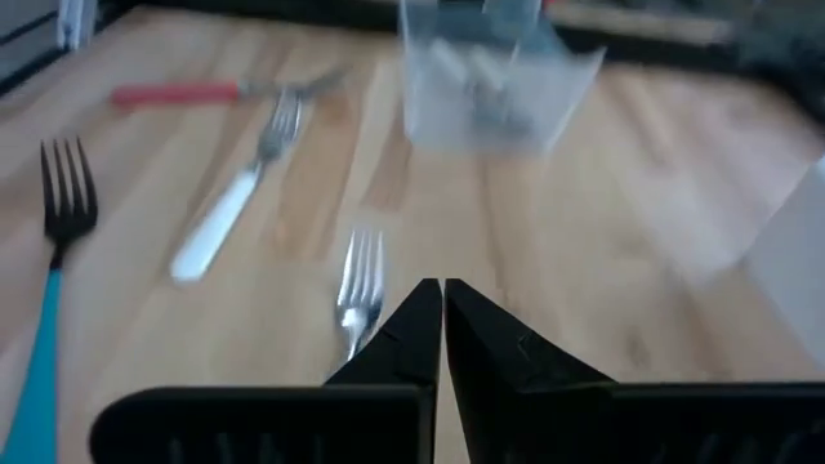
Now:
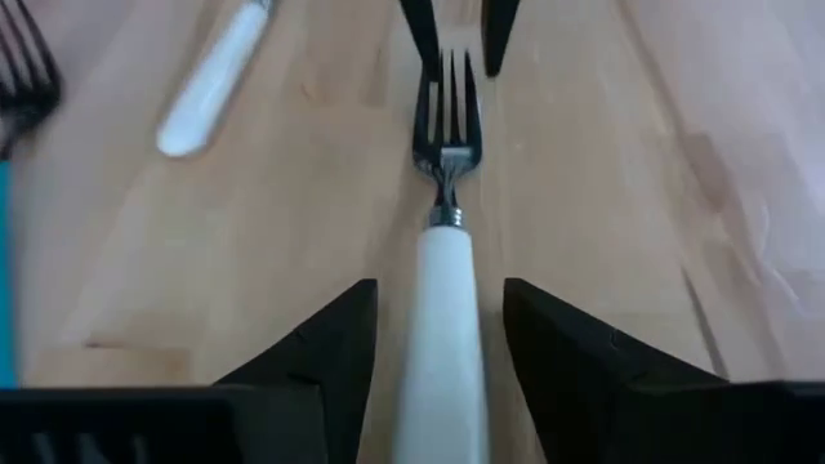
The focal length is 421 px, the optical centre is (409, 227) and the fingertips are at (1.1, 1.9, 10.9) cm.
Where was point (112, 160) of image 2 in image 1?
[131, 281]
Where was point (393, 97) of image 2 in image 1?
[334, 255]
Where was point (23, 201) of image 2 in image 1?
[63, 304]
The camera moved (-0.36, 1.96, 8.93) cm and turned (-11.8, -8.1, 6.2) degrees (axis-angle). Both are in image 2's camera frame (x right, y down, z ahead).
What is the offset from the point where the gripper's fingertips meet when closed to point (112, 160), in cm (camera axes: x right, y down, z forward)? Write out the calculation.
Same point in image 1: (131, 281)
Lens distortion: small
Without the rotation = (131, 281) rotated by (11.8, 8.1, -6.2) degrees = (214, 217)
Parallax in x = 214 - 112 = 102 px
Pixels from centre = 214 - 409 = -195 px
Depth = (focal length * move right - pixels from centre * move ahead) / parallax = (421 * (-0.36) - (-195) * 8.93) / 102 = (-151.56 - (-1741.35)) / 102 = 1589.79 / 102 = 15.6 cm
Right of the camera = (x - centre x) * depth / focal length = (112 - 409) * 15.6 / 421 = -11.0 cm
Down from the camera = (y - centre y) * depth / focal length = (160 - 227) * 15.6 / 421 = -2.5 cm
From the fingertips = (right, down, depth) - fingertips = (-11.0, -2.5, 15.6) - (1.1, 1.9, 10.9) = (-12.1, -4.4, 4.7) cm
Between the fingers? no
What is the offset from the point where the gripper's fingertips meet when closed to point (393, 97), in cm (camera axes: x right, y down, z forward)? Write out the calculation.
Same point in image 1: (334, 255)
Lens distortion: small
Without the rotation = (334, 255) rotated by (11.8, 8.1, -6.2) degrees = (393, 173)
Parallax in y = 173 - 97 = 76 px
Pixels from centre = 173 - 227 = -54 px
Depth = (focal length * move down - pixels from centre * move ahead) / parallax = (421 * 1.96 - (-54) * 8.93) / 76 = (825.16 - (-482.22)) / 76 = 1307.38 / 76 = 17.2 cm
Right of the camera = (x - centre x) * depth / focal length = (393 - 409) * 17.2 / 421 = -0.7 cm
Down from the camera = (y - centre y) * depth / focal length = (97 - 227) * 17.2 / 421 = -5.3 cm
From the fingertips = (right, down, depth) - fingertips = (-0.7, -5.3, 17.2) - (1.1, 1.9, 10.9) = (-1.8, -7.2, 6.3) cm
Between the fingers? no
